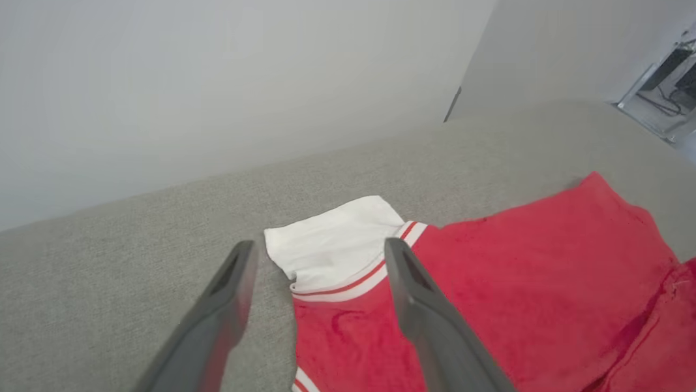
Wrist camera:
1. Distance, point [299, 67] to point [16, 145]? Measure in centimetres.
41
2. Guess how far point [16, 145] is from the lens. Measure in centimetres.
39
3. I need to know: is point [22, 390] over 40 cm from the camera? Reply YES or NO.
NO
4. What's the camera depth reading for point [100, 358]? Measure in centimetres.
21
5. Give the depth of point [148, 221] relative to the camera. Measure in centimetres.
31
